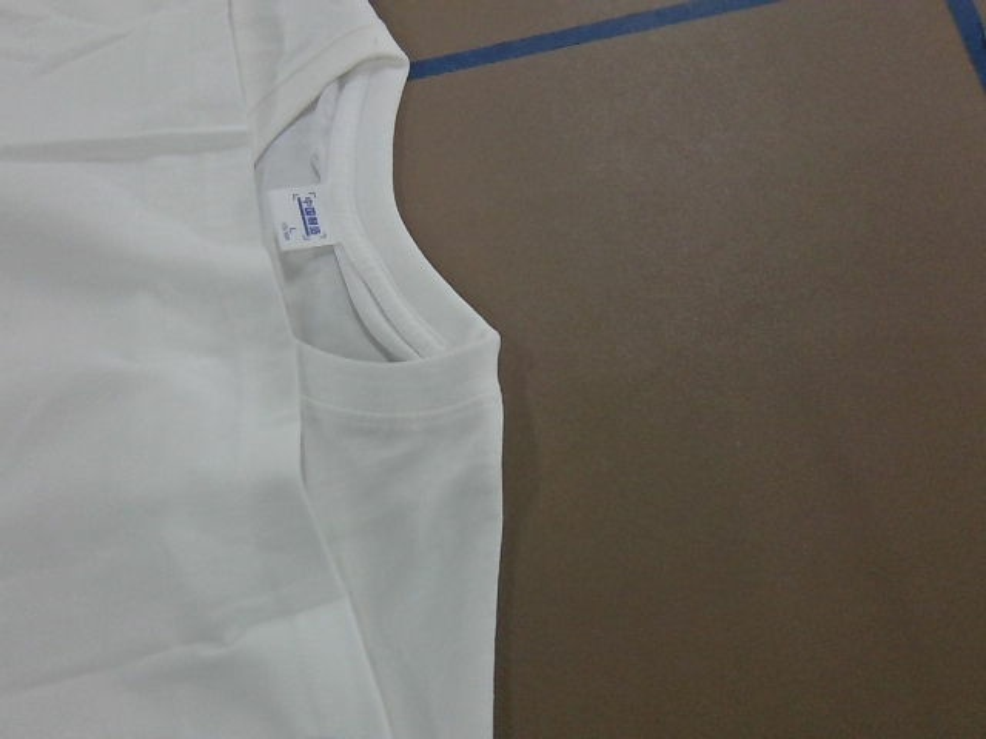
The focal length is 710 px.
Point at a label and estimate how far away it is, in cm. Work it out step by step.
Location: (296, 207)
Edges: (273, 222), (326, 213)
Span in the image = √((326 − 273)² + (222 − 213)²) = 54 px
Real span ≈ 2.4 cm
Depth = focal length × real span ÷ span in the image = 710 × 2.4 ÷ 54 = 31.6 cm
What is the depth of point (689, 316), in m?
0.268
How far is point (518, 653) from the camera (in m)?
0.240
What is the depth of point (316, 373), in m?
0.282
